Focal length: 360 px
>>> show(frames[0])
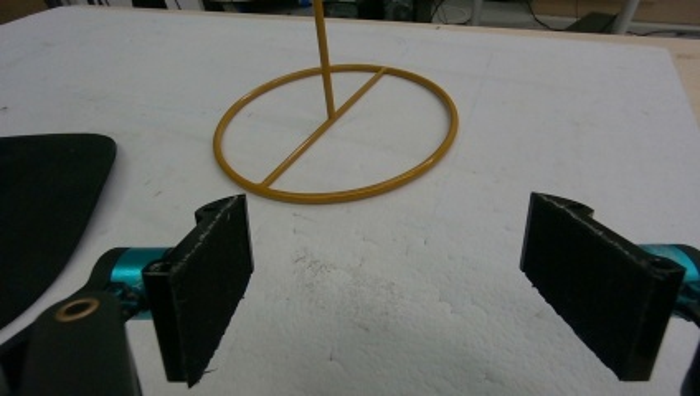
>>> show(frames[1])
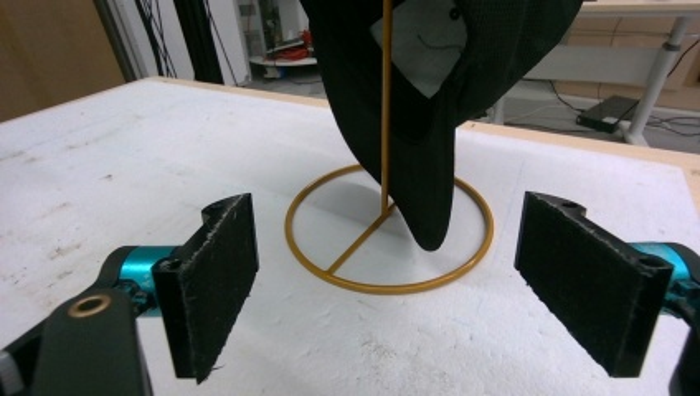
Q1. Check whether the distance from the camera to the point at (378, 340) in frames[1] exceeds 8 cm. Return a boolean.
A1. true

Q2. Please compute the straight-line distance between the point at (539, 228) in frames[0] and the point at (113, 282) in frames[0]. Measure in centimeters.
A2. about 10.0 cm

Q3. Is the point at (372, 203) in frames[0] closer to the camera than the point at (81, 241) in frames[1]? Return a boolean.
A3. true

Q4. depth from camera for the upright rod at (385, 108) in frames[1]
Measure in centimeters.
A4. about 21.9 cm

